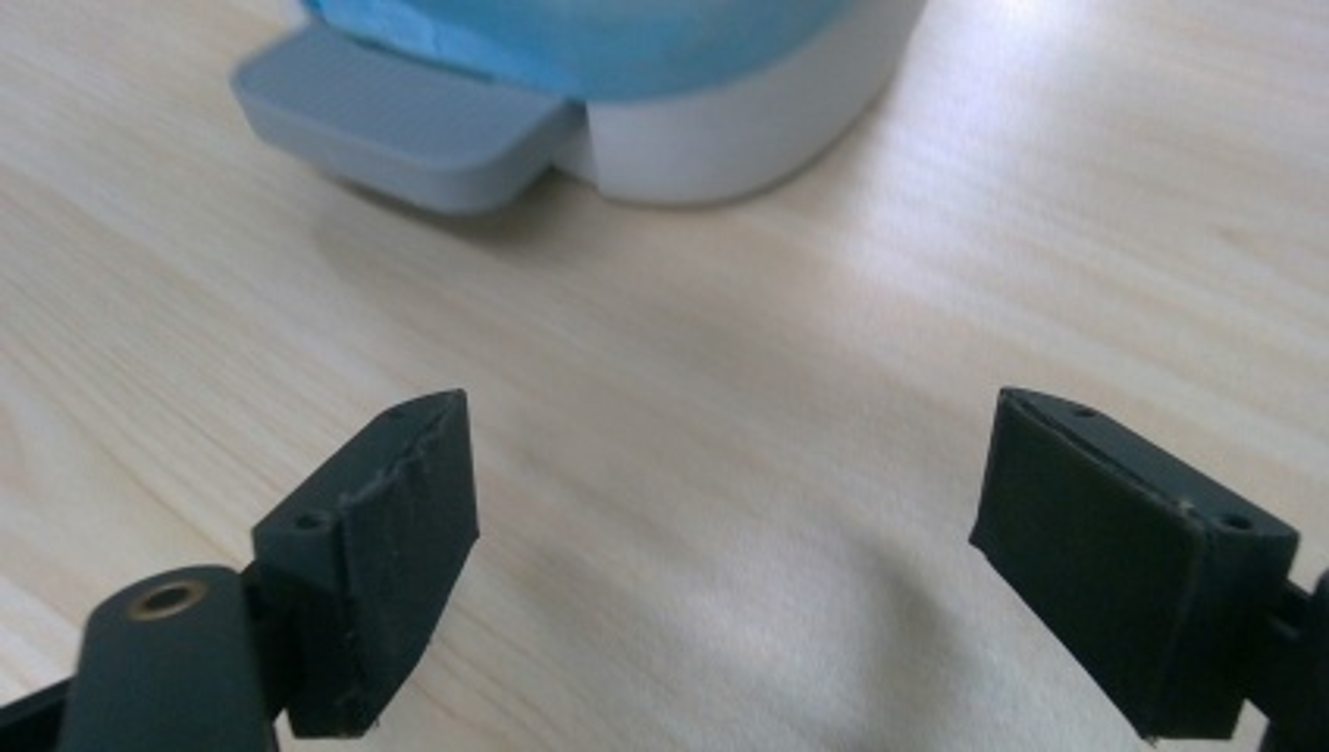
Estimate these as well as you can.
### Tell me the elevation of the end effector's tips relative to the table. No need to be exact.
about 20mm

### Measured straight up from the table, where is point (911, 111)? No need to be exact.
about 0mm

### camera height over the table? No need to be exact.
about 119mm

